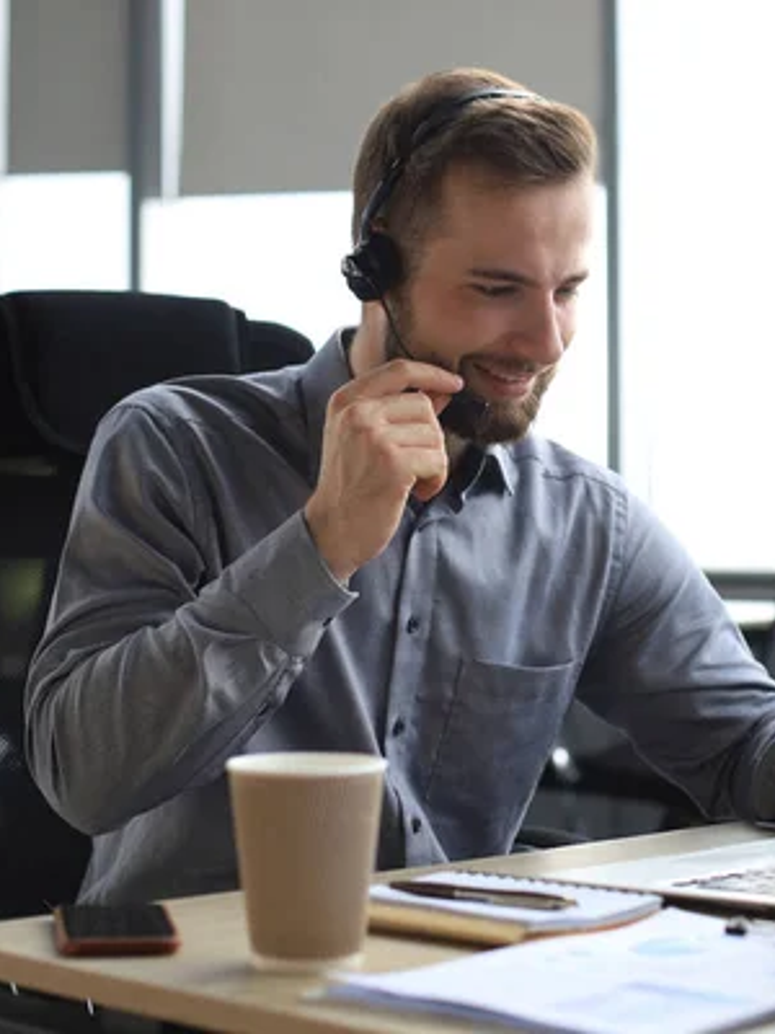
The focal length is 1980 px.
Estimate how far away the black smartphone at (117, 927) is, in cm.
106.2
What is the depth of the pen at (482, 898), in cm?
116.0
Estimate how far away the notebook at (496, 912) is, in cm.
111.9
